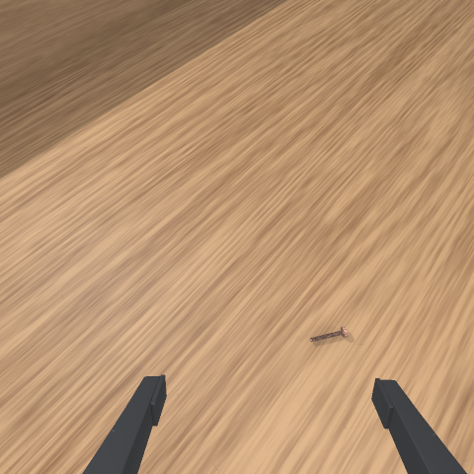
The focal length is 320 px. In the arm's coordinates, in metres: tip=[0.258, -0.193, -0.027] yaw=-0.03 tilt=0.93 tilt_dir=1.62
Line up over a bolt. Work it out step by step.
Bolt: pixel (331, 335)
Spot straight below the gripper: (275, 407)
Offset right in the image ≈ 0.036 m
Offset up in the image ≈ 0.040 m
Image right, in the arm's axes = (cos(yaw), sin(yaw)) = (cos(-0.03), sin(-0.03)) = (1.000, -0.030)
Image up, in the arm's axes = (-sin(yaw), cos(yaw)) = (0.030, 1.000)
Move = offset right × image right + offset up × image up = 0.036 × (1.000, -0.030) + 0.040 × (0.030, 1.000) = (0.037, 0.039) m
Goal = tip + move = (0.258, -0.193) + (0.037, 0.039) = (0.295, -0.154) m
Distance to move = √(0.037² + 0.039²) = 0.054 m
Lined up already (within 0.02 m)? 0.054 ≥ 0.02, so no
